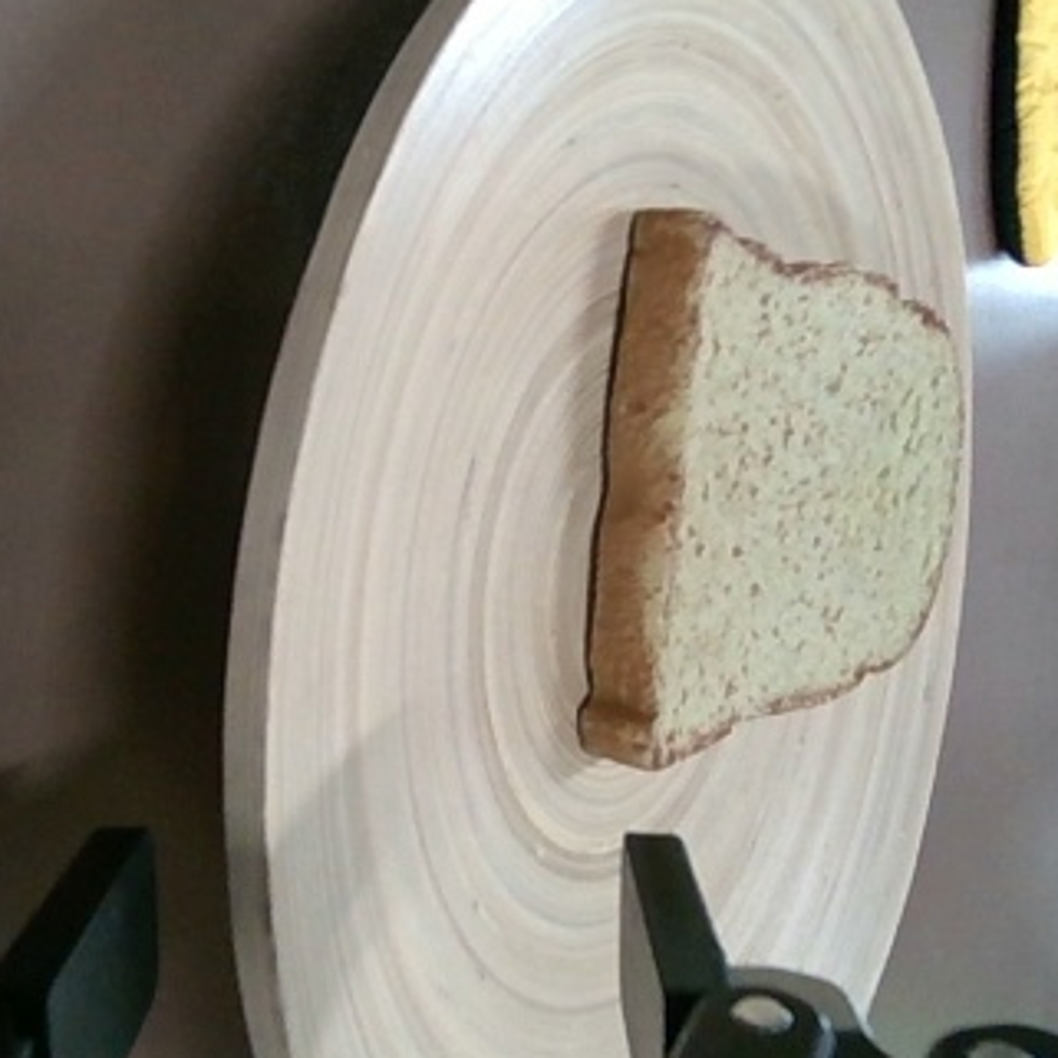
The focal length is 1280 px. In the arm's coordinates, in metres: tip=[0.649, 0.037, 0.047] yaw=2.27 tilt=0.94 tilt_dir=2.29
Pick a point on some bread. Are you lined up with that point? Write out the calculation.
Bread: pixel (789, 403)
Going straight down, the gripper lands at: (311, 918)
Offset right in the image: about 0.163 m
Offset up in the image: about 0.064 m
Image right, in the arm's axes = (cos(yaw), sin(yaw)) = (cos(2.27), sin(2.27)) = (-0.644, 0.765)
Image up, in the arm's axes = (-sin(yaw), cos(yaw)) = (-0.765, -0.644)
Move = offset right * image right + offset up * image up = 0.163 * (-0.644, 0.765) + 0.064 * (-0.765, -0.644) = (-0.154, 0.083) m
New position = tip + move = (0.649, 0.037) + (-0.154, 0.083) = (0.495, 0.120) m
Distance to move = sqrt((-0.154)^2 + 0.083^2) = 0.175 m
Lined up (within 0.02 m)? 0.175 >= 0.02, so no
